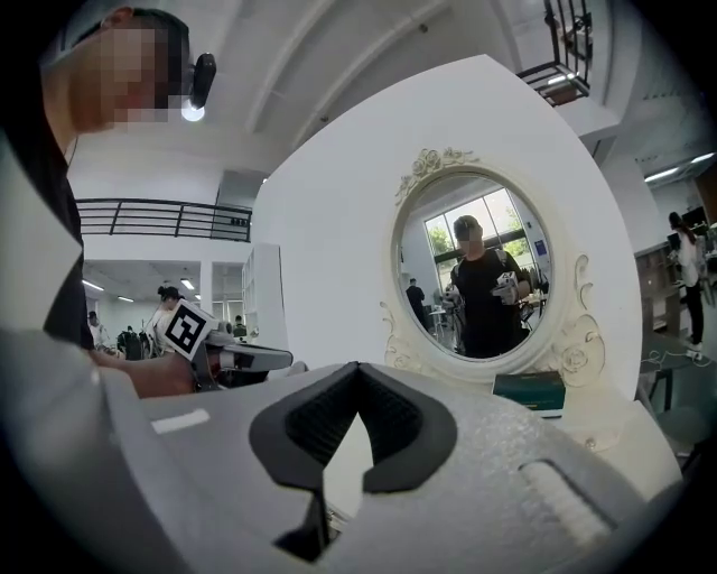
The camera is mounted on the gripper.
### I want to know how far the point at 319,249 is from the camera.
0.990 m.

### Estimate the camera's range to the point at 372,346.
0.666 m.

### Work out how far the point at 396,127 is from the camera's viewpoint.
0.561 m.

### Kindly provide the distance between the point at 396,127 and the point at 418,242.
0.528 m.

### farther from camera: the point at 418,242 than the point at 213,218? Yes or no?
No.

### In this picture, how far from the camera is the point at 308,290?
1.109 m.

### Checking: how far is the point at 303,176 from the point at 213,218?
3.438 m.

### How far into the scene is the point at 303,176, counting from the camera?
1.271 m.

